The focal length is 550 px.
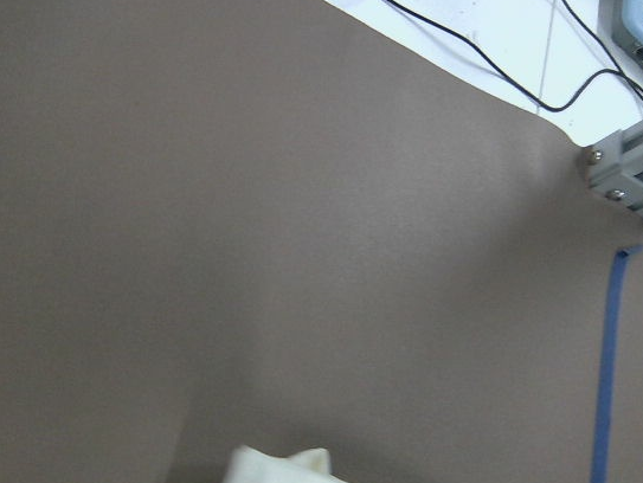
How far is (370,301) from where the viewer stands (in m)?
0.275

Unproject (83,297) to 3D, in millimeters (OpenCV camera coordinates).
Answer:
(-96, 23, 219)

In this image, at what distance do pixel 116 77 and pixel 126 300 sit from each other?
0.349 feet

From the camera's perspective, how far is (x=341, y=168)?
29.3 centimetres

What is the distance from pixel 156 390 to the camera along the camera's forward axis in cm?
22.0

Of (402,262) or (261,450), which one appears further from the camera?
(402,262)

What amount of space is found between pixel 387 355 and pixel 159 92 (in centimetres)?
16.8

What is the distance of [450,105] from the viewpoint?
13.49 inches

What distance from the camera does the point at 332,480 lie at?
8.83 inches

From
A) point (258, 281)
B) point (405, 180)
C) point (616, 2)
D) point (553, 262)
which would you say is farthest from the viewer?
point (616, 2)

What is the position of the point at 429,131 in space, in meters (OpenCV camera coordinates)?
(0.064, -0.065, 0.329)

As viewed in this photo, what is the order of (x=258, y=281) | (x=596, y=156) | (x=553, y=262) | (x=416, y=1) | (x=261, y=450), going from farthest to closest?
1. (x=416, y=1)
2. (x=596, y=156)
3. (x=553, y=262)
4. (x=258, y=281)
5. (x=261, y=450)

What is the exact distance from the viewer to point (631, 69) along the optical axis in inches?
20.71

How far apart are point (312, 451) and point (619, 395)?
0.662ft

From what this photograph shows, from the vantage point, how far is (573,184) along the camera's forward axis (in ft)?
1.205

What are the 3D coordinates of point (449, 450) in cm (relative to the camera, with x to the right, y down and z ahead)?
(6.1, 10.1, 26.8)

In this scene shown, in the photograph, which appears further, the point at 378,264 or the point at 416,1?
the point at 416,1

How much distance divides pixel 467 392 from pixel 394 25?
0.268 meters

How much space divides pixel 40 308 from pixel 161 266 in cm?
5.0

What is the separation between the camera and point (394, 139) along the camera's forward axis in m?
0.315

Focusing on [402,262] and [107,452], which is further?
[402,262]

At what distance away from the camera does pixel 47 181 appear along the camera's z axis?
0.744ft
